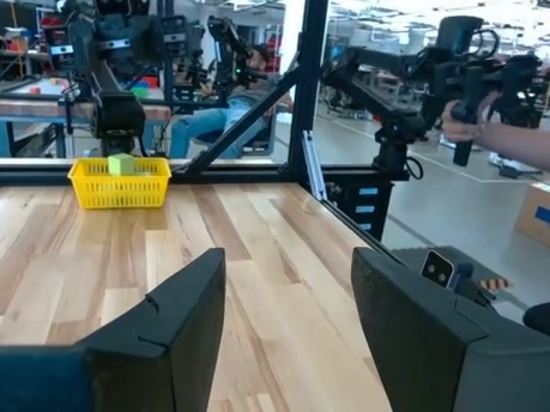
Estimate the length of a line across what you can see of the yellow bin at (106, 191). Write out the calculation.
Actual span ≈ 14.1 cm
Edge pixels: (72, 183), (167, 183)
Span in the image = 167 − 72 = 95 px
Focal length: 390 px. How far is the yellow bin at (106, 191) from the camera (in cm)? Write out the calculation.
Distance from the camera = focal length × actual span / span in the image = 390 × 14.1 / 95 = 57.9 cm
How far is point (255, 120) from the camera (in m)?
0.765
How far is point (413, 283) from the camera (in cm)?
8.1
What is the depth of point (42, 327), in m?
0.354
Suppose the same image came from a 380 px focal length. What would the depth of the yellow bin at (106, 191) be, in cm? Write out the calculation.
Distance from the camera = focal length × actual span / span in the image = 380 × 14.1 / 95 = 56.4 cm
